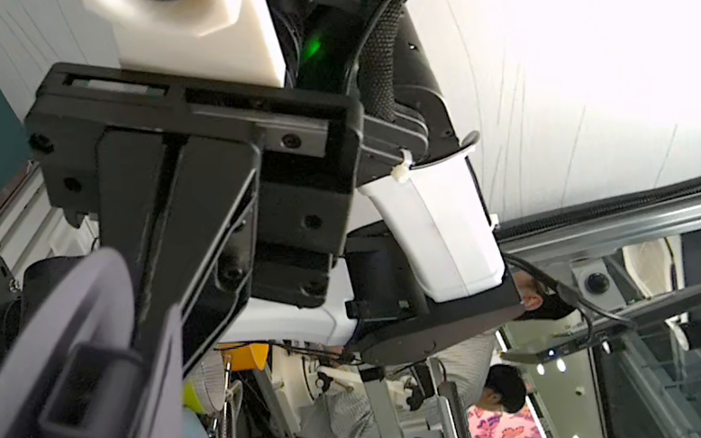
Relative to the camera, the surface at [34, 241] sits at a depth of six hundred fifteen millimetres.
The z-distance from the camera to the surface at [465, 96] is seven hundred thirty-three millimetres.
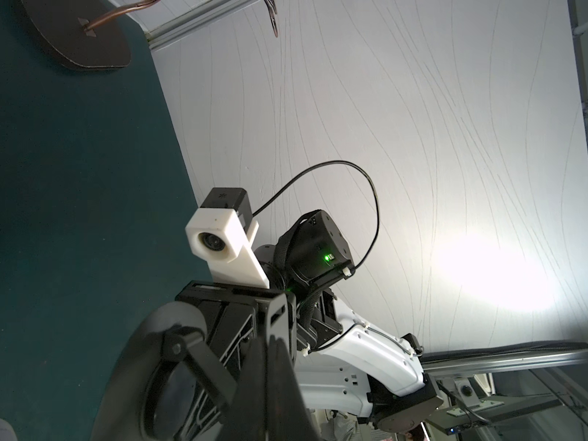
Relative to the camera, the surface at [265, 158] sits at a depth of six hundred eighty-one millimetres.
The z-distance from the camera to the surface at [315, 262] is two hundred fifty-nine millimetres.
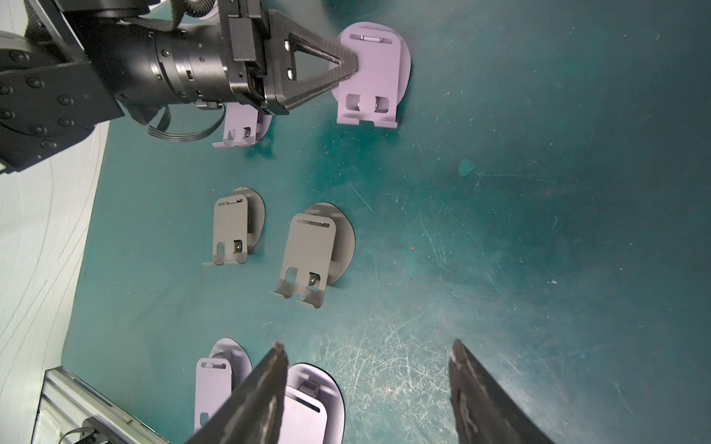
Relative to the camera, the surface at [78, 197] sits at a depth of five hundred twenty-six millimetres.
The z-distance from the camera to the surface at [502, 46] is two hundred thirty millimetres.
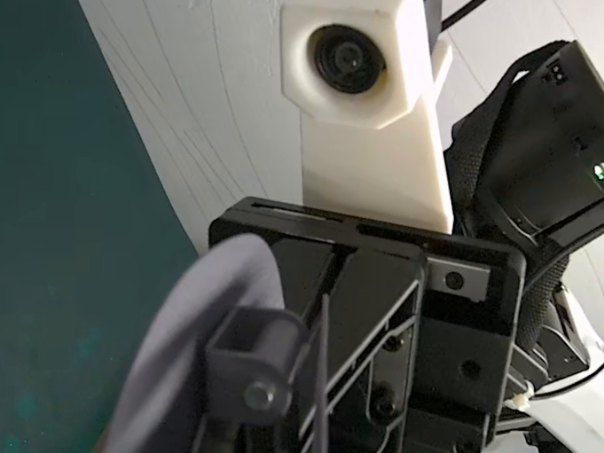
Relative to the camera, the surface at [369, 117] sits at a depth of one hundred forty-nine millimetres.
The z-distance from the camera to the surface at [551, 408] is three hundred forty-seven millimetres.
